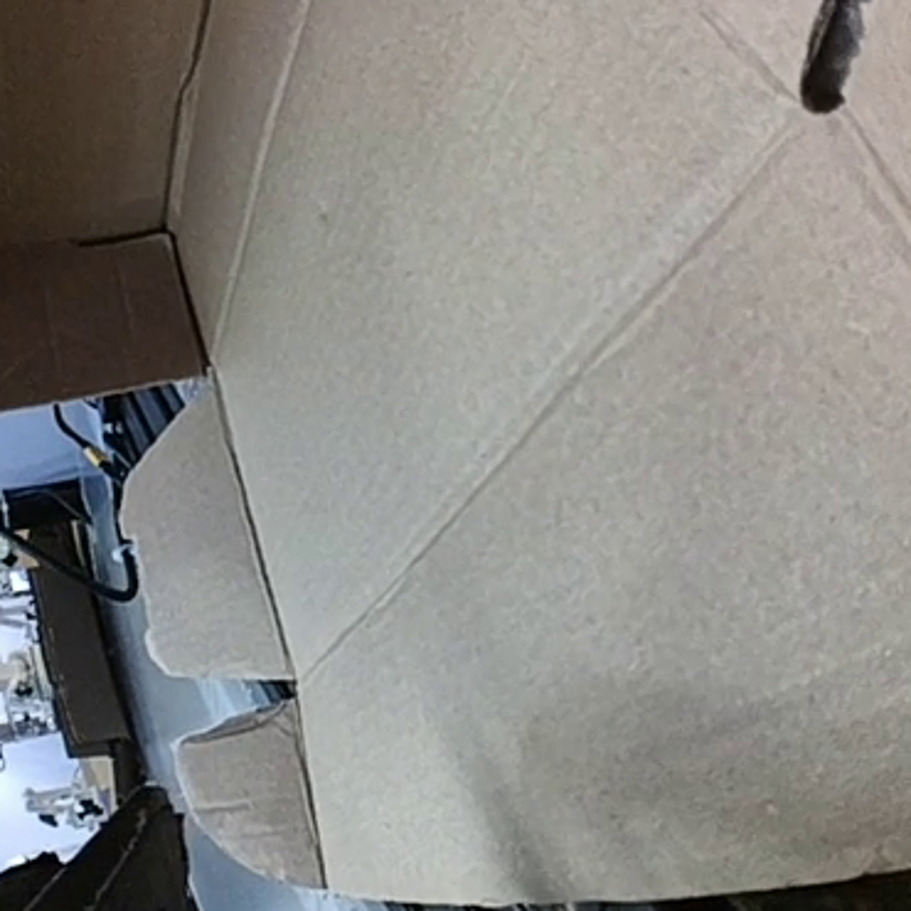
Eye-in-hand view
In which lateral direction, left or right, does the box at x=678, y=203 sit relative to the gripper? Answer: right
vertical offset, wrist-cam image, gripper line to the box at x=678, y=203
[centimeters] Answer: 7 centimeters up
Ignoring left-right and up-down, how far ahead of the fingers along the gripper's axis is the box at x=678, y=203, in centimeters? Answer: approx. 1 centimeter
